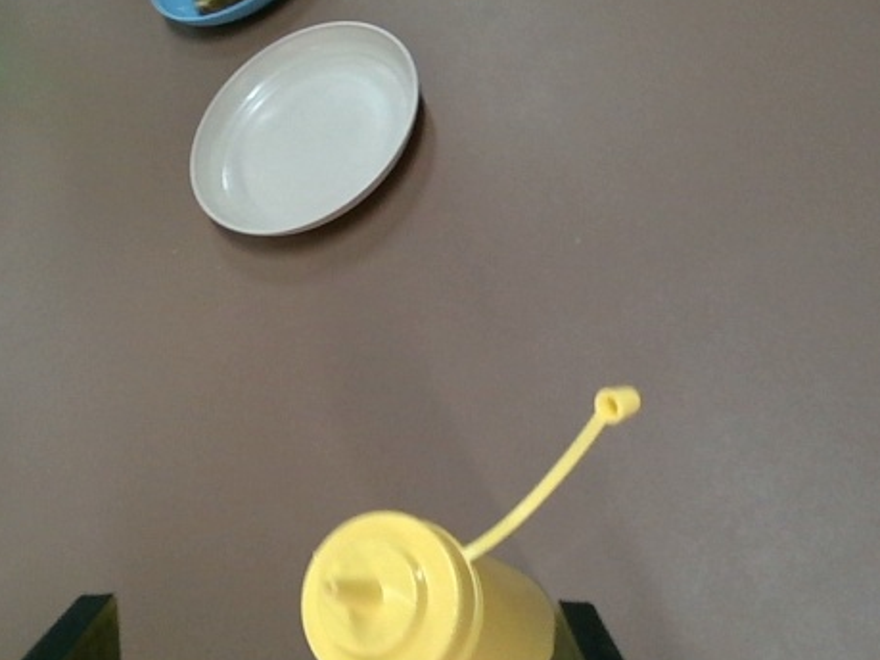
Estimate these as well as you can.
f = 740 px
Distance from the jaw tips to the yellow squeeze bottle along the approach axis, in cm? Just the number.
7
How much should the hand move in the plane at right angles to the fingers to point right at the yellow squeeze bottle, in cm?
right 2, down 4
